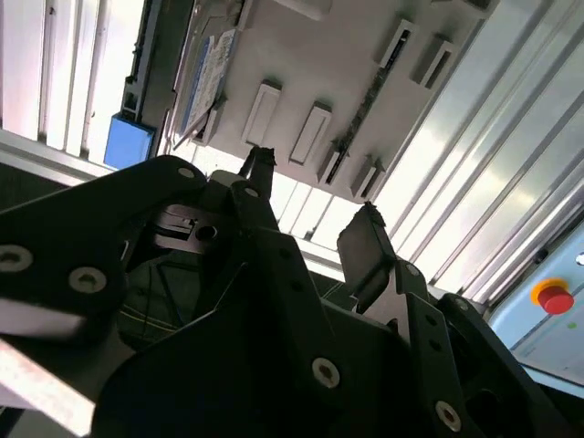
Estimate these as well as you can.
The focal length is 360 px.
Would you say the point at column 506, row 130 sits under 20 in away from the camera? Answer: Yep
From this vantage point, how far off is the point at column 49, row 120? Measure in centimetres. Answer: 33.2
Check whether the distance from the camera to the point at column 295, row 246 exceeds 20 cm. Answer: Nope
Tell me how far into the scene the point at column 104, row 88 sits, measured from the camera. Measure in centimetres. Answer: 31.7
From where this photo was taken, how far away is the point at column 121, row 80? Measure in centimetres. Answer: 31.4
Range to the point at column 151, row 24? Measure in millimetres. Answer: 153
